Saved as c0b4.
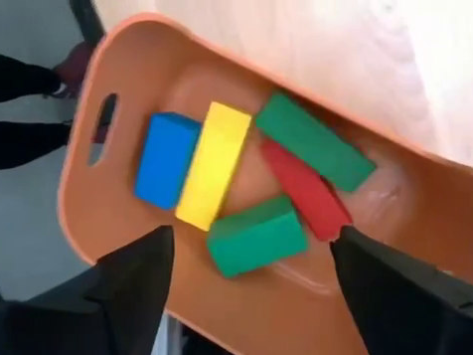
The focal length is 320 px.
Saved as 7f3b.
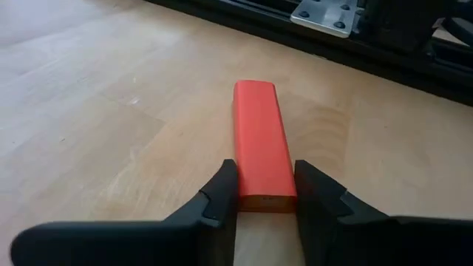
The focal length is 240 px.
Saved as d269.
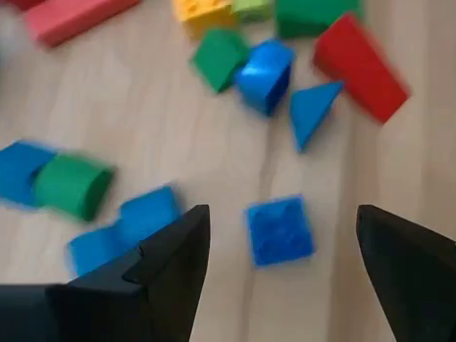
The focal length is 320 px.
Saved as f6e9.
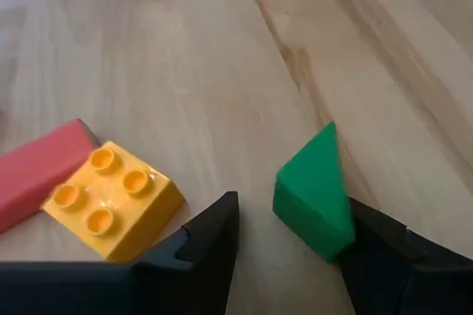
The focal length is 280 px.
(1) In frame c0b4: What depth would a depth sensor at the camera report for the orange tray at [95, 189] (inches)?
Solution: 8.1
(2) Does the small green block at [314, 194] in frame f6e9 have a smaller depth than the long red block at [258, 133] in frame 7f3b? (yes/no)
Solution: Yes.
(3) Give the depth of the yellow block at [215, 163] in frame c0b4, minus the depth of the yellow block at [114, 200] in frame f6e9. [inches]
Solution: 4.8
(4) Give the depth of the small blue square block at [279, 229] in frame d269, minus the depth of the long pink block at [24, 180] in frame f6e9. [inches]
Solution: 2.6
